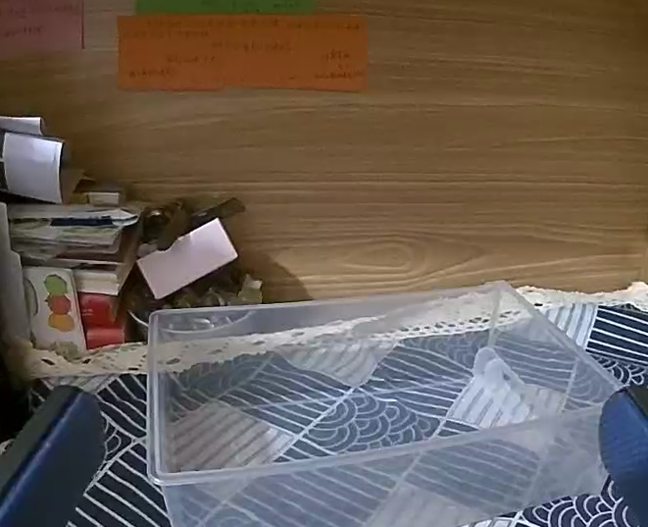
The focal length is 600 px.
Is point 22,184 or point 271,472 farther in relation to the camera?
point 22,184

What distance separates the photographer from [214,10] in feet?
1.46

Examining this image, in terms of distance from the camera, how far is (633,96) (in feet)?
1.71

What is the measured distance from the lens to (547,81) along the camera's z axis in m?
0.51

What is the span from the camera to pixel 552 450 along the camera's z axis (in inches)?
11.73

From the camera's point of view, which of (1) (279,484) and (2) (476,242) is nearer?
(1) (279,484)

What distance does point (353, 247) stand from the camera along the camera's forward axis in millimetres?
542

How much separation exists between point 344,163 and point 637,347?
0.31m

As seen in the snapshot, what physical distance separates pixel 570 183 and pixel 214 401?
387mm

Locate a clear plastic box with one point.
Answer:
(373, 421)

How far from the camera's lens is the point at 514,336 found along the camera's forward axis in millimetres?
419

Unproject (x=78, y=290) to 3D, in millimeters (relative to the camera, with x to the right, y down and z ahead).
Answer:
(-175, 21, 406)

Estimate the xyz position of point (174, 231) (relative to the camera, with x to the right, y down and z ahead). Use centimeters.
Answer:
(-11.1, -2.3, 43.5)

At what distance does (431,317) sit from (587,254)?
0.814 ft

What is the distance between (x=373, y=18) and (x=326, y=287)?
0.794ft

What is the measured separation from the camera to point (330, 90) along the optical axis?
1.591 feet

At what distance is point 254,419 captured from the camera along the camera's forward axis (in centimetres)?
40.0

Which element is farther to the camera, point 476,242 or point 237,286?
point 476,242
